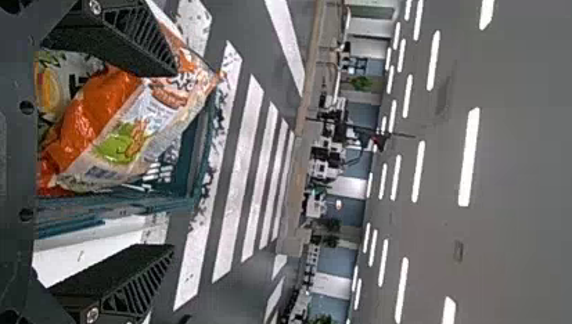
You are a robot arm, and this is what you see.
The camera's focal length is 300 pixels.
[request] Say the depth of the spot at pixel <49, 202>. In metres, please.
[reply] 0.27 meters
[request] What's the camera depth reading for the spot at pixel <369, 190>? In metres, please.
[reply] 13.81 meters
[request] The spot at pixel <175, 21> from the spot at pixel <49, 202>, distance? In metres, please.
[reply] 1.81 meters
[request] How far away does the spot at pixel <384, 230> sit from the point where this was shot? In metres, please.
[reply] 8.82 meters
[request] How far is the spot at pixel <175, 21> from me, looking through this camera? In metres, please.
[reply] 1.79 meters
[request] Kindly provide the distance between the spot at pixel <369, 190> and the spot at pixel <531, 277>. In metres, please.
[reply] 11.64 meters
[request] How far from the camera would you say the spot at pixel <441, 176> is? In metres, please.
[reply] 4.80 meters
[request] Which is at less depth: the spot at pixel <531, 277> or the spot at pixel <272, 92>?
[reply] the spot at pixel <531, 277>
